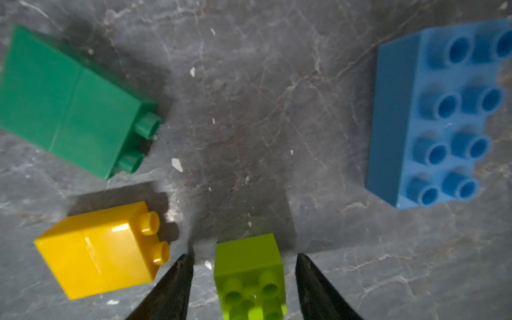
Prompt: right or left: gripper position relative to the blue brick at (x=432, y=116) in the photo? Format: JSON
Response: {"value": "left"}

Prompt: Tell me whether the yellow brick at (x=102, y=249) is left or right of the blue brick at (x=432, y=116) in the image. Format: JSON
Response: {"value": "left"}

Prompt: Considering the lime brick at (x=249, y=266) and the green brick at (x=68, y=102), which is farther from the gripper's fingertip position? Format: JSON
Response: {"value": "green brick"}

